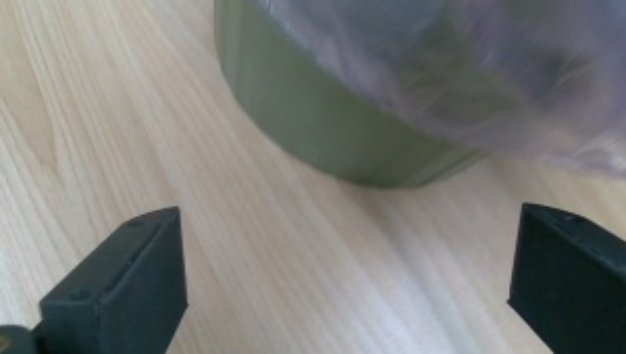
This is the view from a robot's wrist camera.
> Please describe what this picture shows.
The picture shows the lower part of a green container with translucent purplish plastic hanging over its side, resting on a light wood-grain surface between two dark gripper fingers.
> Let me know the depth of the small olive-green bin located at (327, 103). [centimeters] Just the number.
16.3
> Looking at this photo, what's the depth of pixel (394, 200) (centimeters)? Just the number.
21.4
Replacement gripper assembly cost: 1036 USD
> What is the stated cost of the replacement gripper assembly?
The stated cost is 1036 USD.
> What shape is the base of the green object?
The base of the green object appears rounded.
> Pixel (448, 65) — depth (centimeters)? Just the number.
12.7
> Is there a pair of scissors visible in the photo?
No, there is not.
